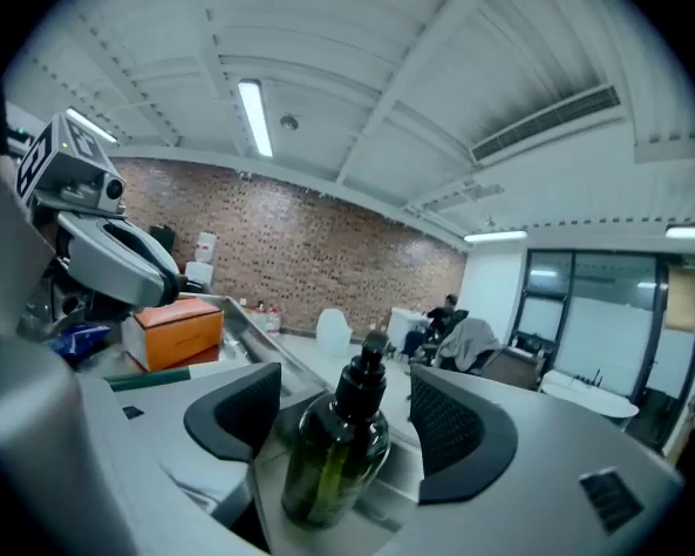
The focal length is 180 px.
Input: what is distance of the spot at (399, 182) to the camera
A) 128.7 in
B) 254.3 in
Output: A) 128.7 in
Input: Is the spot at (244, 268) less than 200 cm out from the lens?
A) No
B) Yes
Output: A) No
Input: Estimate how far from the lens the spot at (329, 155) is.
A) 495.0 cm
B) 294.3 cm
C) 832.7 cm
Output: B) 294.3 cm
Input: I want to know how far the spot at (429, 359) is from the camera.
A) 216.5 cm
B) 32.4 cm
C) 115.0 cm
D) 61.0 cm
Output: A) 216.5 cm
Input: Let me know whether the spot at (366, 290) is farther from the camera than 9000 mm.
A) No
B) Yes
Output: A) No
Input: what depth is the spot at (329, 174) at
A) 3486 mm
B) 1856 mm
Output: A) 3486 mm
